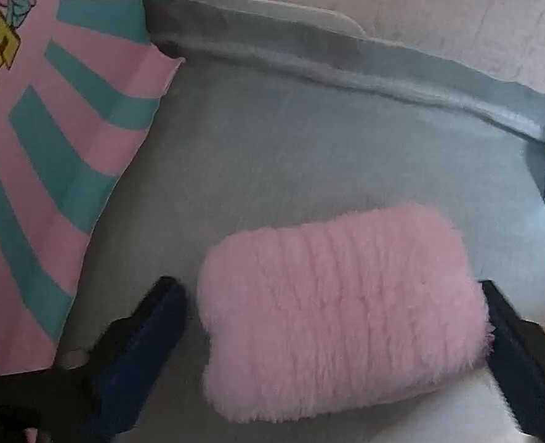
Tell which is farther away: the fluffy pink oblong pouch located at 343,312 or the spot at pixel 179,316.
The spot at pixel 179,316
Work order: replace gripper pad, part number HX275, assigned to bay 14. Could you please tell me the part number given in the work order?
HX275
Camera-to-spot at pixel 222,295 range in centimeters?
9.7 centimeters
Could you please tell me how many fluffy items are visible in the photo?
There is one fluffy item.
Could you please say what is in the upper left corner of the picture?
Pink and teal striped material
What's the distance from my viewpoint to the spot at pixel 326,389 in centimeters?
8.6 centimeters
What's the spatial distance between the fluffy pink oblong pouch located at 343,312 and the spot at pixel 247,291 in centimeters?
2.5 centimeters
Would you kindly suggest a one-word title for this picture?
Softness
